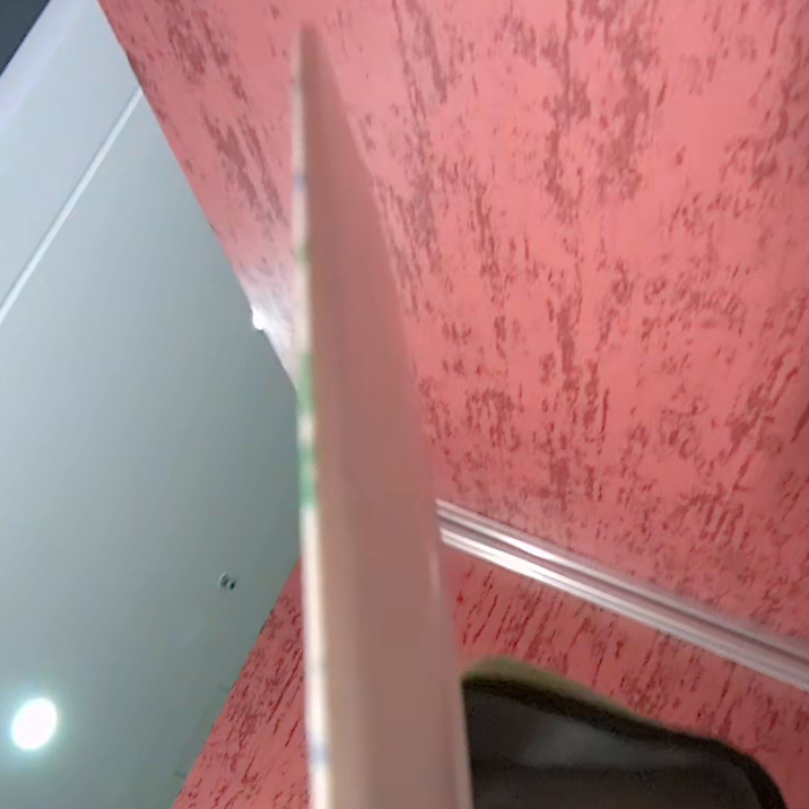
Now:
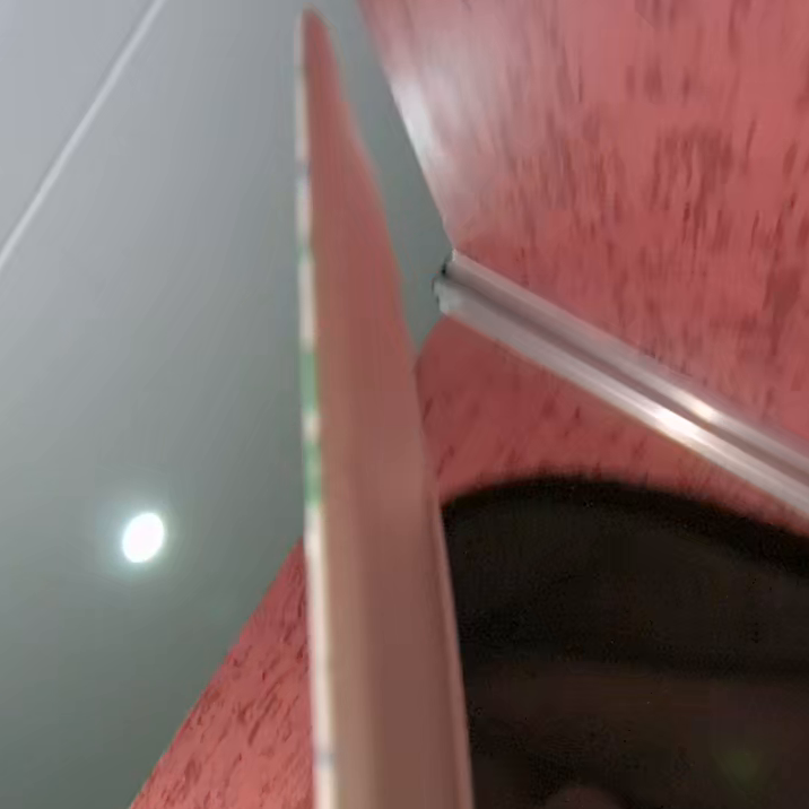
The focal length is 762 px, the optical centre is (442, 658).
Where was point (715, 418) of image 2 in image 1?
[537, 552]
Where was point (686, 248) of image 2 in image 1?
[495, 450]
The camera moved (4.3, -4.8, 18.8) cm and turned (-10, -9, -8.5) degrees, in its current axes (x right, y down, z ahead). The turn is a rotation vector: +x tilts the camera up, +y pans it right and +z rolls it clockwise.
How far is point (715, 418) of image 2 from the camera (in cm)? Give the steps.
Same point in image 1: (537, 552)
Lens distortion: small, but non-square pixels can throw off triangulation
Estimated depth ≈ 62.6 cm
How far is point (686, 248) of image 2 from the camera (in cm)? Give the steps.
Same point in image 1: (495, 450)
Lens distortion: small, but non-square pixels can throw off triangulation
Estimated depth ≈ 47.6 cm
